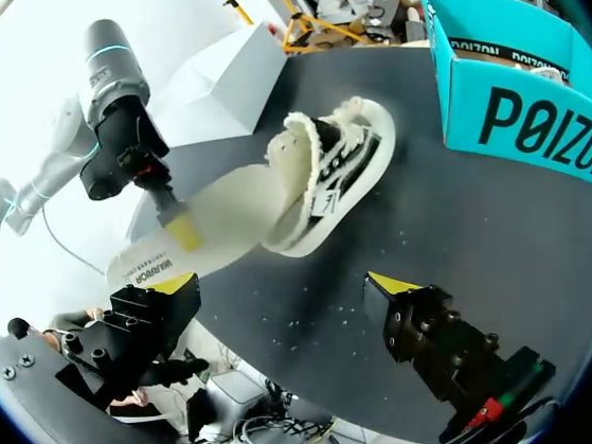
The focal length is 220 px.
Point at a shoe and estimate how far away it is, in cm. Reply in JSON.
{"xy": [327, 159], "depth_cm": 23.4}
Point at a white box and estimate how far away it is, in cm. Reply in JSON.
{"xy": [214, 98], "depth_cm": 37.9}
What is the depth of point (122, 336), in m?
0.050
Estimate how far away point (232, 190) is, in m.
0.226
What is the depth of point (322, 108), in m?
0.405
